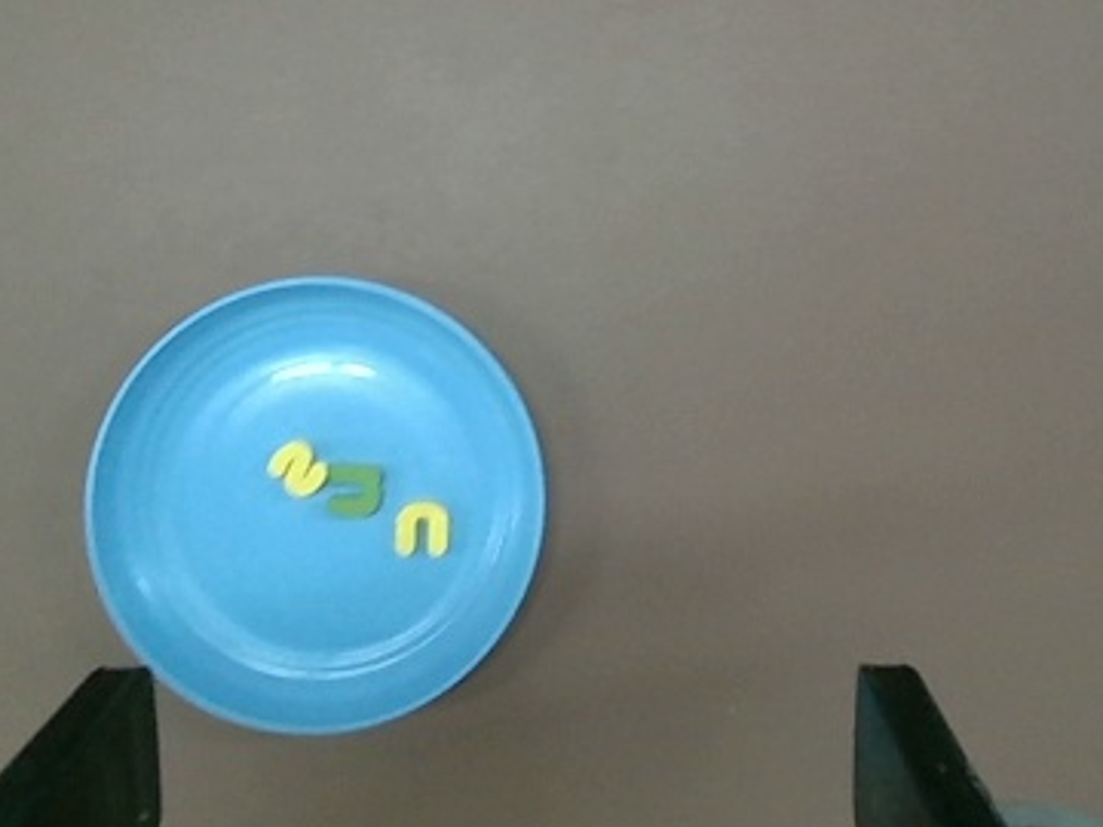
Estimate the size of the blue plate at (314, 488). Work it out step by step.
True span ~ 19.8 cm
Opposite edges: (87, 505), (543, 505)
Apparent span = 543 - 87 = 456 px
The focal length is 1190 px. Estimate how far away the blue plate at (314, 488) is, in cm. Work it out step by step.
Depth = focal length * true span / apparent span = 1190 * 19.8 / 456 = 51.7 cm
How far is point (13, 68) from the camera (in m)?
0.540
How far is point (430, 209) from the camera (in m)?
0.552
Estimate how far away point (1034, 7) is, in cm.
57.8
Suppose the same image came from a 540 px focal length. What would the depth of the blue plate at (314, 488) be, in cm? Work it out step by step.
Depth = focal length * true span / apparent span = 540 * 19.8 / 456 = 23.4 cm
